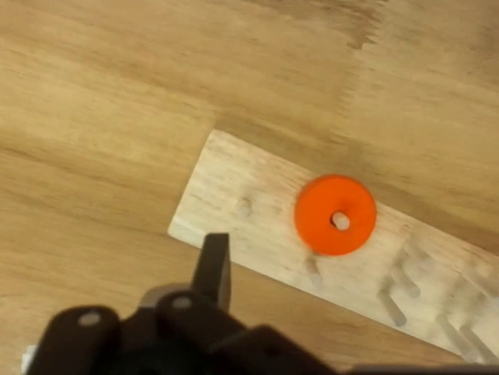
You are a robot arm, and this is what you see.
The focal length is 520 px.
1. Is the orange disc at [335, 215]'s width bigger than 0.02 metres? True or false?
true
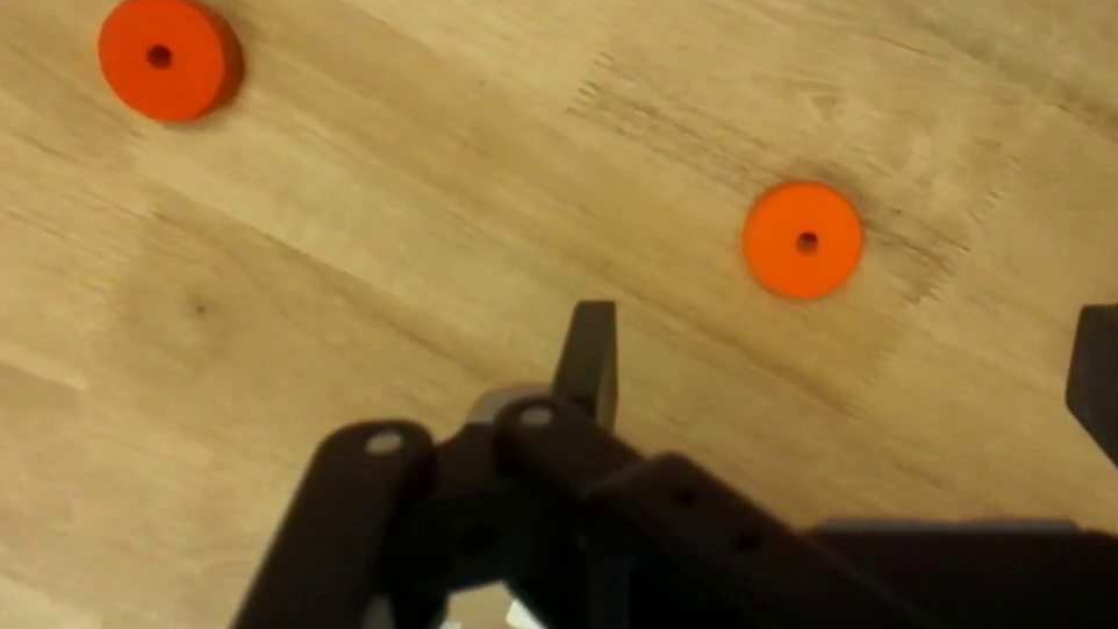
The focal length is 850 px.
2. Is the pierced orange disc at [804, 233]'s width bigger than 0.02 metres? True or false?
true
